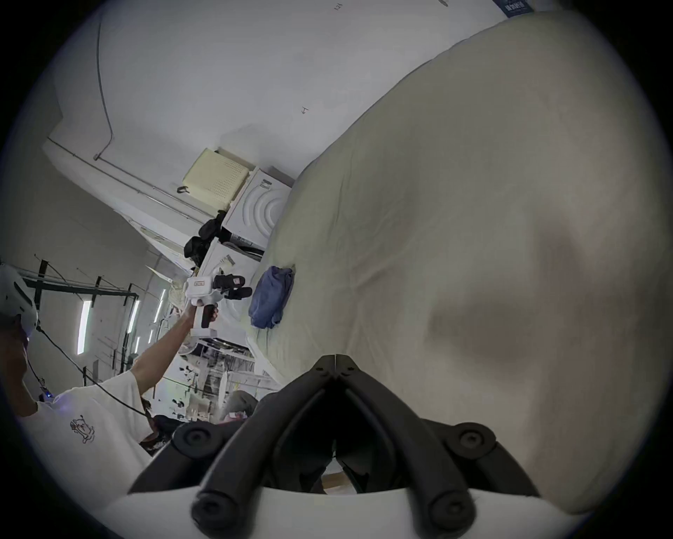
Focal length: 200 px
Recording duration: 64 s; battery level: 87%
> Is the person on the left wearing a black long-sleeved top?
No, the person's top is white.
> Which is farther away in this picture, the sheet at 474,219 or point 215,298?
Point 215,298.
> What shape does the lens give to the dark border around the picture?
Rounded, like a fisheye
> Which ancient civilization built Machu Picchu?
Machu Picchu was built by the Inca.
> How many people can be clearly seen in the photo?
One person can be clearly seen.
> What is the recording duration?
The recording duration is 64 s.
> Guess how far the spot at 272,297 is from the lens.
About 491 mm.
